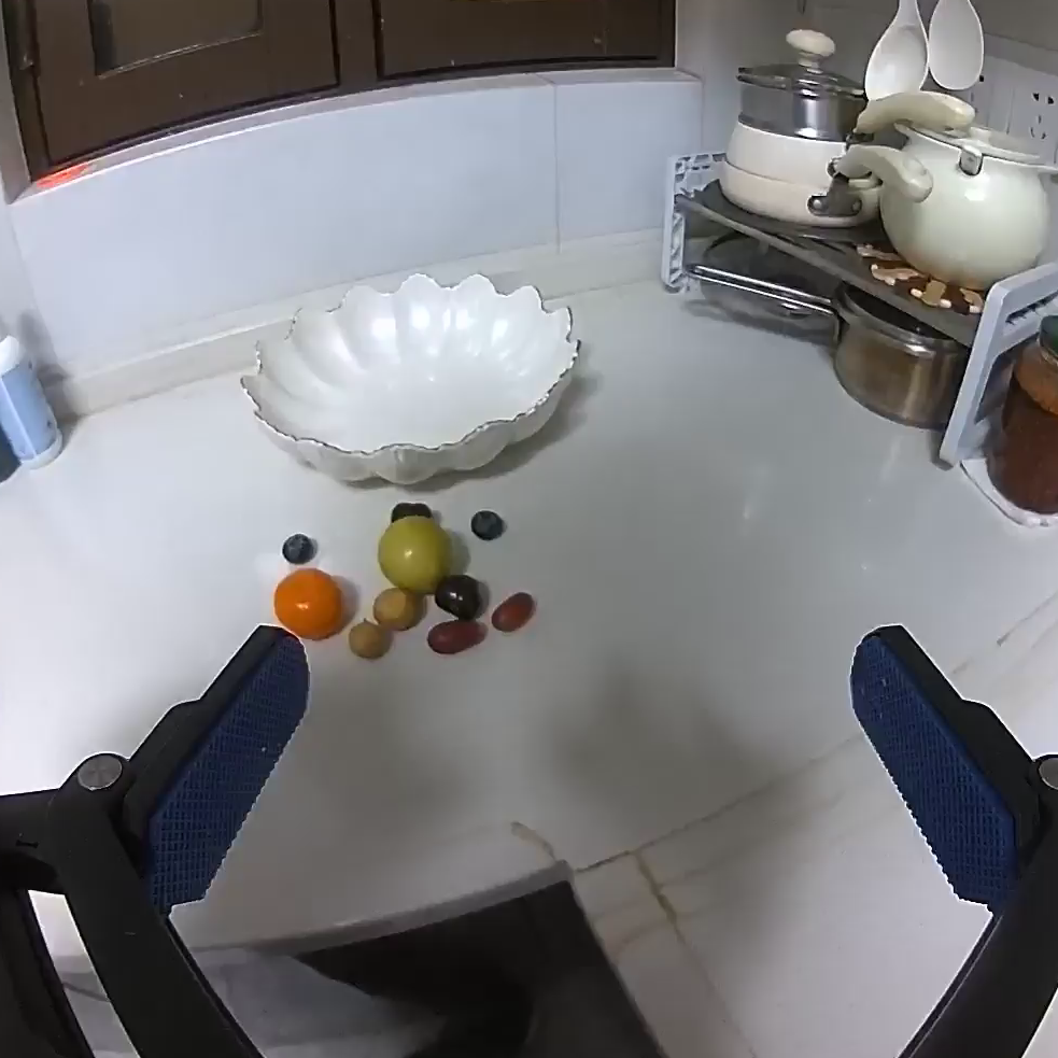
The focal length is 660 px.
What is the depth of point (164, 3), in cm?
47.3
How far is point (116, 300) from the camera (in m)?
0.56
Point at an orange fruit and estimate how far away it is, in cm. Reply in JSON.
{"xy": [310, 597], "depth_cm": 36.9}
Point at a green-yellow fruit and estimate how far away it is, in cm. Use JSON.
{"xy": [411, 549], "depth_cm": 39.0}
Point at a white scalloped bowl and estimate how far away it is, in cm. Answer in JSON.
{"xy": [411, 384], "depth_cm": 60.3}
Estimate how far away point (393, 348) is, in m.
0.63
